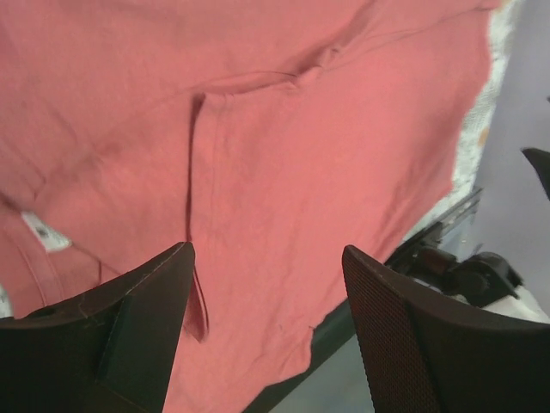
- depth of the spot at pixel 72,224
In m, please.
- Roughly 0.182 m from the viewpoint.
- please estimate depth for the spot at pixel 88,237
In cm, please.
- Looks like 19.2 cm.
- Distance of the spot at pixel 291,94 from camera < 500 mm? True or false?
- true
